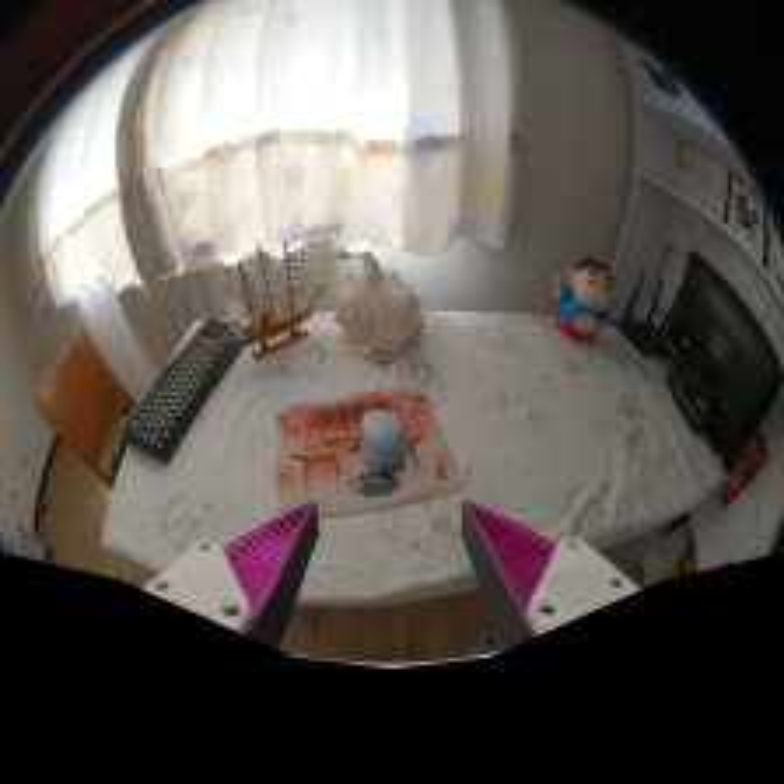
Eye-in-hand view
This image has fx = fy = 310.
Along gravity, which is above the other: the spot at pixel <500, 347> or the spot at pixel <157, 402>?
the spot at pixel <157, 402>
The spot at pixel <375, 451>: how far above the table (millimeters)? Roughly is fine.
~32 millimetres
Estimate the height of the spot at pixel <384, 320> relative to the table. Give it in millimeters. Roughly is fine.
~77 millimetres
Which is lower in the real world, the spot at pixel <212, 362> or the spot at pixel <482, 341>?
the spot at pixel <482, 341>
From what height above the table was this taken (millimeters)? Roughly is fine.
~396 millimetres
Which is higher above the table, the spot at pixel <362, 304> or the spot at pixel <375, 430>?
the spot at pixel <362, 304>
